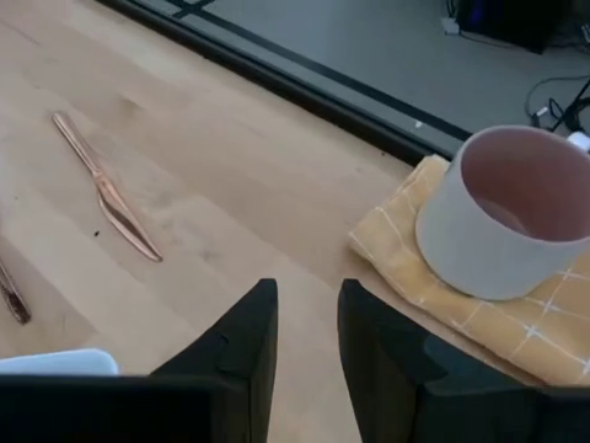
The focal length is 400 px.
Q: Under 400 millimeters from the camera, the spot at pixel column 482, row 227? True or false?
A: True.
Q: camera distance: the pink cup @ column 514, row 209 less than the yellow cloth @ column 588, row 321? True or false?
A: False.
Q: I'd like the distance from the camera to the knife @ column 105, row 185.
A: ~365 millimeters.
